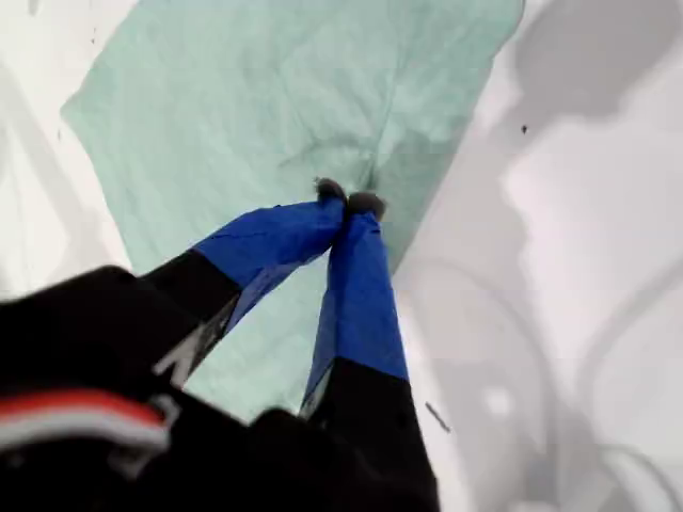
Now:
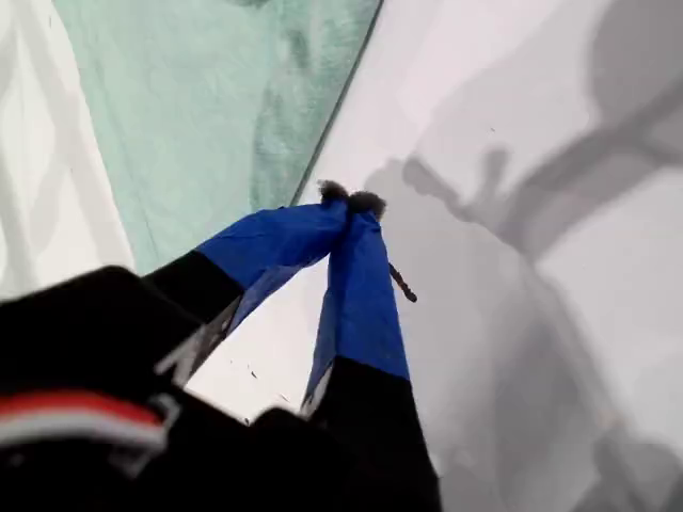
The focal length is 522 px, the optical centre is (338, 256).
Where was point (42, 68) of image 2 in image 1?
[54, 182]
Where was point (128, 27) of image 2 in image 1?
[168, 169]
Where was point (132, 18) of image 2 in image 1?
[173, 163]
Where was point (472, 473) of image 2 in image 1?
out of view
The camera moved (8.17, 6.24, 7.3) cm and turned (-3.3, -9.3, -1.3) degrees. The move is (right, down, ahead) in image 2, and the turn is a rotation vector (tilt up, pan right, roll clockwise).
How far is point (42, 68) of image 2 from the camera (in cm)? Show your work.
In image 1: (54, 182)
Lens distortion: small
Without the rotation = (54, 182) rotated by (3.3, 9.3, 1.3) degrees = (156, 152)
Parallax in x = 156 - 42 = 114 px
Pixels from centre = 156 - 338 = -182 px
Depth = (focal length * move right - pixels from centre * move ahead) / parallax = (522 * 8.17 - (-182) * 7.3) / 114 = (4264.74 - (-1328.6)) / 114 = 5593.34 / 114 = 49.1 cm
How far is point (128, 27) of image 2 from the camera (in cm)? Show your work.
In image 1: (168, 169)
Lens distortion: small
Without the rotation = (168, 169) rotated by (3.3, 9.3, 1.3) degrees = (259, 139)
Parallax in x = 259 - 128 = 131 px
Pixels from centre = 259 - 338 = -79 px
Depth = (focal length * move right - pixels from centre * move ahead) / parallax = (522 * 8.17 - (-79) * 7.3) / 131 = (4264.74 - (-576.7)) / 131 = 4841.44 / 131 = 37.0 cm
